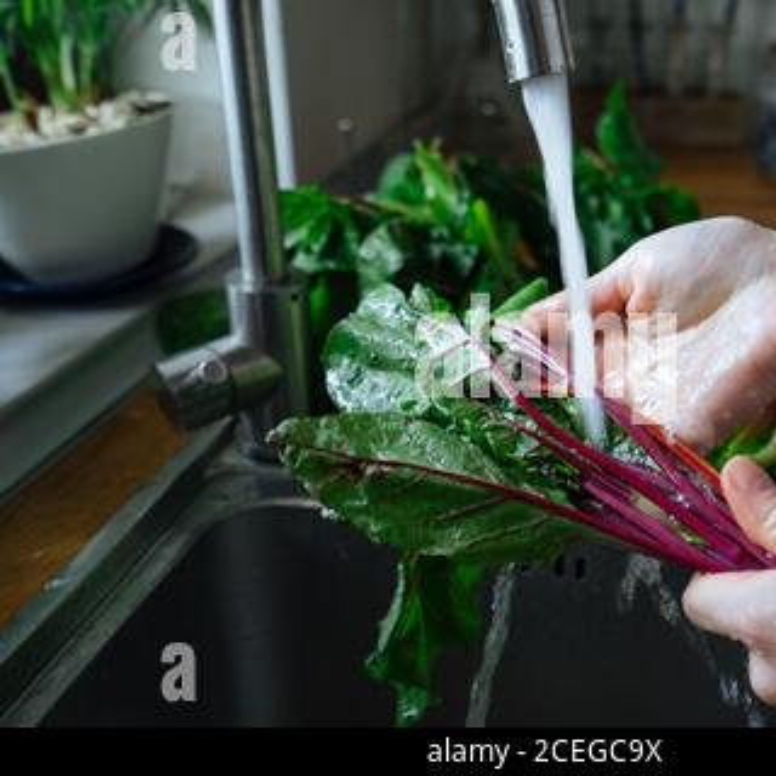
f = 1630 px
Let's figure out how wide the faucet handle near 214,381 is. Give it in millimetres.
40 mm

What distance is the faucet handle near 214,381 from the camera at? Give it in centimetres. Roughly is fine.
91 cm

